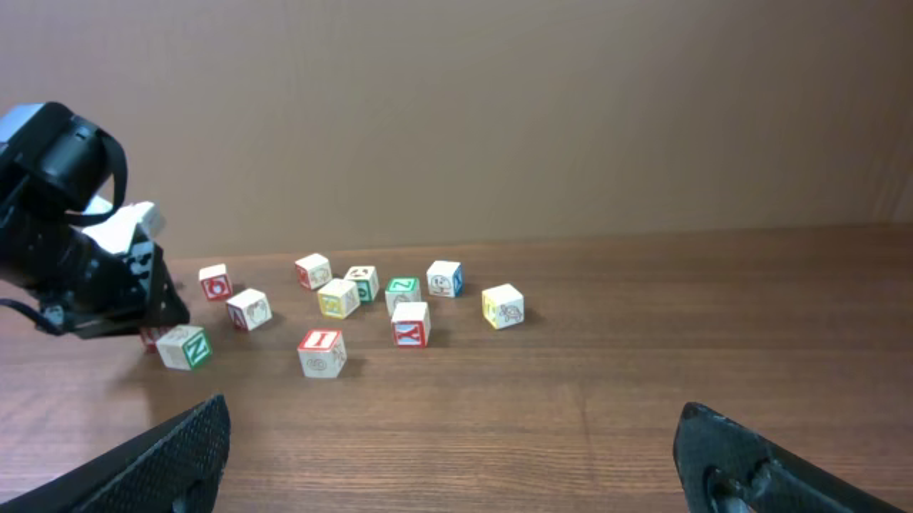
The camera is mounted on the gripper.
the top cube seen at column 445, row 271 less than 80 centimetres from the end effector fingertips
Yes.
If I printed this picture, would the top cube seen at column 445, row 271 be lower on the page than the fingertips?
No.
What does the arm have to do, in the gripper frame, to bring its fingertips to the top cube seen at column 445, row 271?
Left: 0.9 centimetres, then down: 15.3 centimetres, then forward: 37.8 centimetres.
